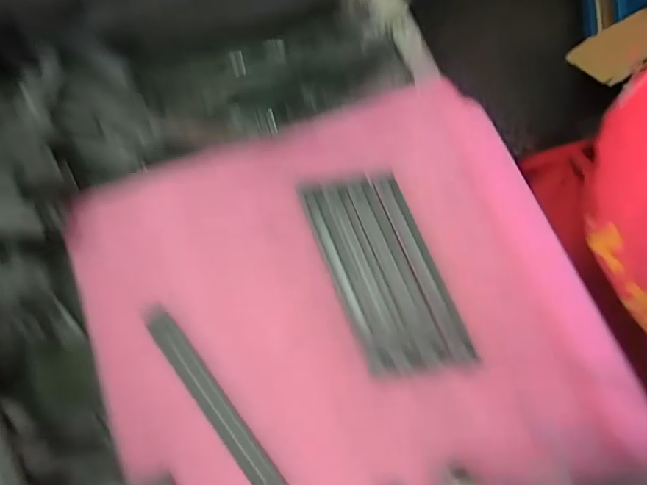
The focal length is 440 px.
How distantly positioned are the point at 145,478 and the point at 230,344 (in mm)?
92

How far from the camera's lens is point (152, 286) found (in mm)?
310

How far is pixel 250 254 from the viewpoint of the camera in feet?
1.070

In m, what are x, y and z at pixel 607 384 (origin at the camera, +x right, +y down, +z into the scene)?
(0.168, 0.084, 0.246)

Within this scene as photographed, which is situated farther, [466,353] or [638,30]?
[638,30]

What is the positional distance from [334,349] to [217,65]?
24.9 centimetres

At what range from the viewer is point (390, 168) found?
32.4cm

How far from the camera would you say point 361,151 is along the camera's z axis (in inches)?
13.04

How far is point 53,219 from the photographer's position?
311 millimetres

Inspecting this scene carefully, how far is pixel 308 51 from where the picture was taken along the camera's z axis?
1.231ft

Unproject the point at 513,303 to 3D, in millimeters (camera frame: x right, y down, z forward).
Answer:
(128, 41, 289)

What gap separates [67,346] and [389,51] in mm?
322

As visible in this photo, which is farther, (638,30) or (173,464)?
(638,30)

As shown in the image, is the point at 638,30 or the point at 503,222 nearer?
the point at 503,222

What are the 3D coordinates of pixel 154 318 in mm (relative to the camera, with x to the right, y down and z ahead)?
(-112, 51, 301)

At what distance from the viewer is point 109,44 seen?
0.348 m

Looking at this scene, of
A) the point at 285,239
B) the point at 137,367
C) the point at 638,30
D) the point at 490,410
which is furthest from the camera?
the point at 638,30

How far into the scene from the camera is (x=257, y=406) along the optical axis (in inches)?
11.34

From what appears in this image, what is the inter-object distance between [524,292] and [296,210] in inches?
6.70

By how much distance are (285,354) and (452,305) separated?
12.0 cm

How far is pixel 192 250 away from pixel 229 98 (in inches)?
5.45

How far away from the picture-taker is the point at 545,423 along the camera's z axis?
9.58 inches

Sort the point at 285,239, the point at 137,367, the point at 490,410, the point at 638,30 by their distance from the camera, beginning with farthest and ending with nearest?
the point at 638,30
the point at 285,239
the point at 137,367
the point at 490,410
